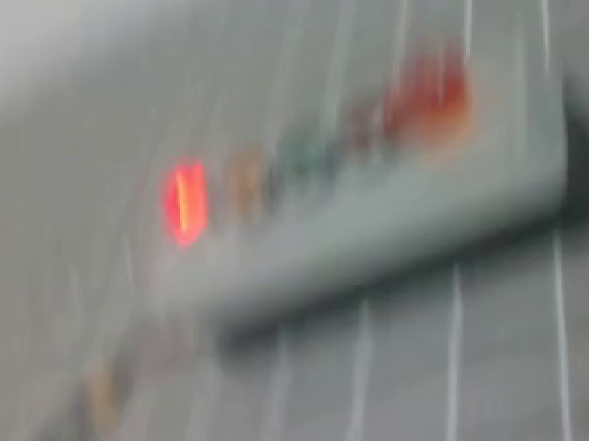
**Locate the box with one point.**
(403, 221)

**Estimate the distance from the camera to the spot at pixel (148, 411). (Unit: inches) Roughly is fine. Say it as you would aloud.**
Twenty-one inches.

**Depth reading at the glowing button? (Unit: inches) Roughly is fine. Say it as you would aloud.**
Nineteen inches.

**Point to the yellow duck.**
No yellow duck visible.

